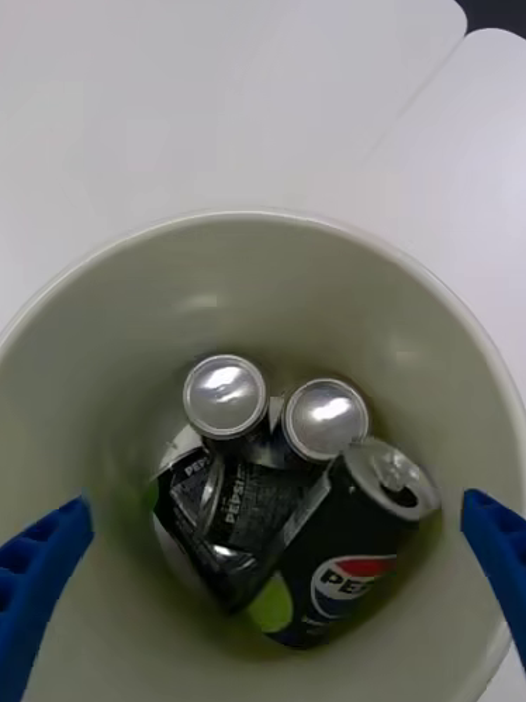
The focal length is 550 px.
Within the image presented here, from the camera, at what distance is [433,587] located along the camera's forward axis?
0.233 meters

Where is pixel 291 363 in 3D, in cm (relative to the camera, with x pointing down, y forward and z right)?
(0.8, 32.9, 1.7)

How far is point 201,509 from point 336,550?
0.350ft

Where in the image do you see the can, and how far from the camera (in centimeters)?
(369, 543), 24.9 centimeters

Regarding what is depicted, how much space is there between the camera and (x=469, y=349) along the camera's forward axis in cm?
21.2

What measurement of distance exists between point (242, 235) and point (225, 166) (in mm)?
292

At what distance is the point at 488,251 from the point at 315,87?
0.741 ft

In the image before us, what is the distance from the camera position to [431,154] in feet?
1.633

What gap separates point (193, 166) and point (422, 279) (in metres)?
0.342

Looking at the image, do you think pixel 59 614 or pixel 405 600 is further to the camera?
pixel 405 600

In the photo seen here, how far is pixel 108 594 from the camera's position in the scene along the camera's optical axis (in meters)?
0.272

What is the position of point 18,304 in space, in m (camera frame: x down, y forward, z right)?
(-0.038, 0.460, -0.200)

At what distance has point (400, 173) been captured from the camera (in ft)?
1.615

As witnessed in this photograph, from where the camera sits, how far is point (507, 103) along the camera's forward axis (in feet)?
1.683

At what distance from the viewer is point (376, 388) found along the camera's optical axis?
29.4 centimetres

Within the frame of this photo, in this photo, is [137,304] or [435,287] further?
[137,304]

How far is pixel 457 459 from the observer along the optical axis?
24.0 cm

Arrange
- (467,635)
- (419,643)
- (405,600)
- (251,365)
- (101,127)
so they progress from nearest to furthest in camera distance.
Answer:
1. (467,635)
2. (419,643)
3. (405,600)
4. (251,365)
5. (101,127)
